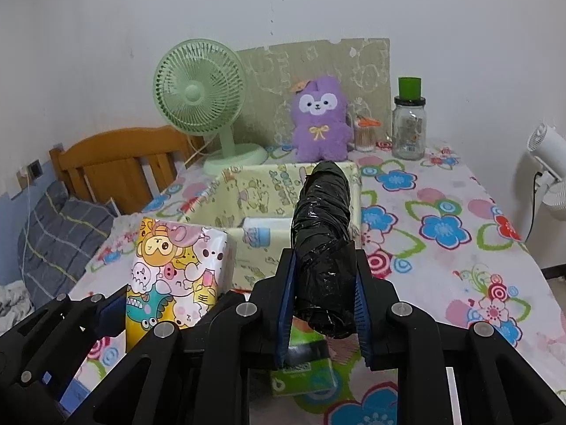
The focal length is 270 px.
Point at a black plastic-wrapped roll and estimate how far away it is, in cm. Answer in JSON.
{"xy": [325, 256], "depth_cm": 10.1}
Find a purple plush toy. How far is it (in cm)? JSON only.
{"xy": [323, 133], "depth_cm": 60.2}
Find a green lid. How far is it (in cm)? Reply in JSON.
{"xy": [408, 85], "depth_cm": 53.3}
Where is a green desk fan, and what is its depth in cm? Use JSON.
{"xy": [198, 79], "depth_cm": 47.3}
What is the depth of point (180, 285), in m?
0.104
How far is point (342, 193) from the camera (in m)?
0.150
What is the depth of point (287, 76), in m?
0.674
